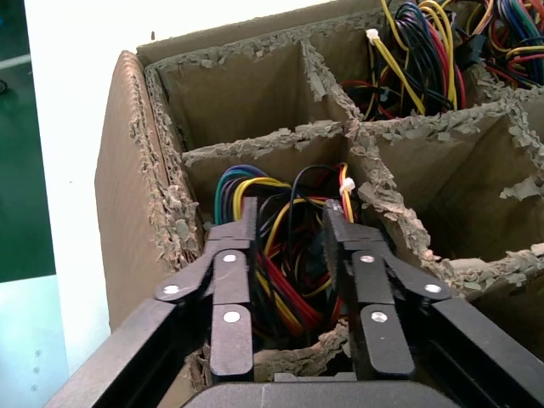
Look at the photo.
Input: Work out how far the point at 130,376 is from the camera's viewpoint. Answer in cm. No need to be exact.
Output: approx. 7 centimeters
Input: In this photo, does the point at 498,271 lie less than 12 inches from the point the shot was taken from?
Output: yes
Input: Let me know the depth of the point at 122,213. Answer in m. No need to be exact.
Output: approx. 0.19 meters
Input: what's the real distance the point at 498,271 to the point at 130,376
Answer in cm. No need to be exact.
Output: approx. 16 centimeters
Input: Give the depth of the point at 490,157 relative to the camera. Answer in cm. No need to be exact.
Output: approx. 22 centimeters
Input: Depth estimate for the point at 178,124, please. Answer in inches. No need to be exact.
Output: approx. 10 inches
